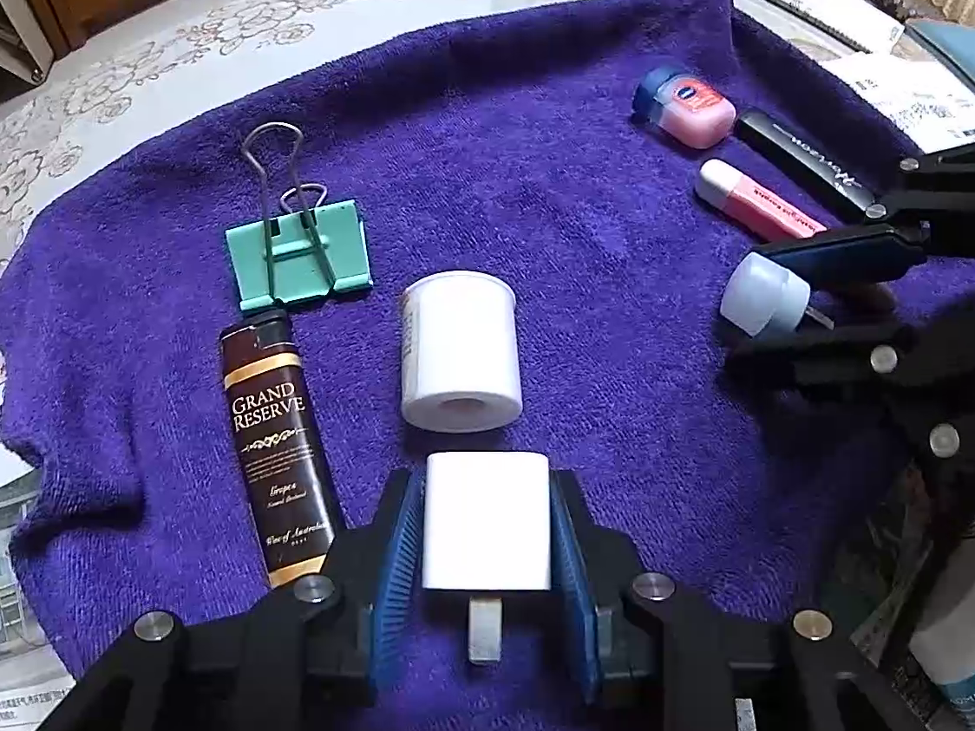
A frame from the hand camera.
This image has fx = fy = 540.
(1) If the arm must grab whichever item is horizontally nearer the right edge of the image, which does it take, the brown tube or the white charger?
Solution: the white charger
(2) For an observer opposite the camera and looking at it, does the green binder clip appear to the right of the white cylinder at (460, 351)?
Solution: yes
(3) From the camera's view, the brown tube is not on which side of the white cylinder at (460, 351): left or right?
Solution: right
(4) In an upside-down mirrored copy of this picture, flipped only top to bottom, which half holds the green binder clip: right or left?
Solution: left
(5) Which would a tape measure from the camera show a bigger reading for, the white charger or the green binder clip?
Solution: the green binder clip
